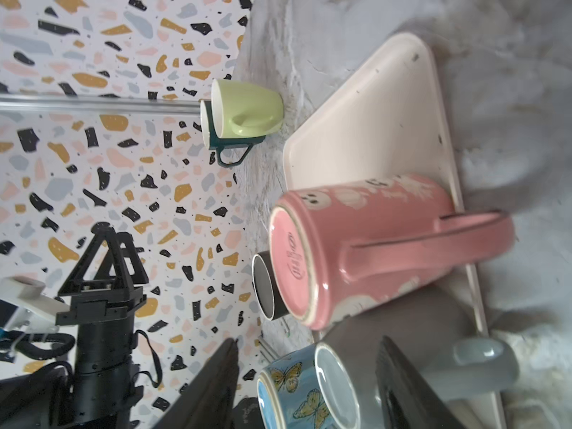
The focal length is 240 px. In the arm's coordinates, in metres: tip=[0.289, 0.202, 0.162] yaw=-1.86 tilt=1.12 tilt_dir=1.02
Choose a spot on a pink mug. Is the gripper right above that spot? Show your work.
Pink mug: at (370, 252)
Spot straight below the gripper: (499, 268)
Offset right in the picture ≈ -0.017 m
Offset up in the picture ≈ 0.023 m
Picture right, in the arm's axes = (cos(yaw), sin(yaw)) = (cos(-1.86), sin(-1.86)) = (-0.285, -0.958)
Picture up, in the arm's axes = (-sin(yaw), cos(yaw)) = (0.958, -0.285)
Move = offset right × picture right + offset up × picture up = -0.017 × (-0.285, -0.958) + 0.023 × (0.958, -0.285) = (0.027, 0.010) m
Goal = tip + move = (0.289, 0.202) + (0.027, 0.010) = (0.316, 0.212) m
Length of the move = √(0.027² + 0.010²) = 0.029 m
Lined up (within 0.02 m)? 0.029 ≥ 0.02, so no
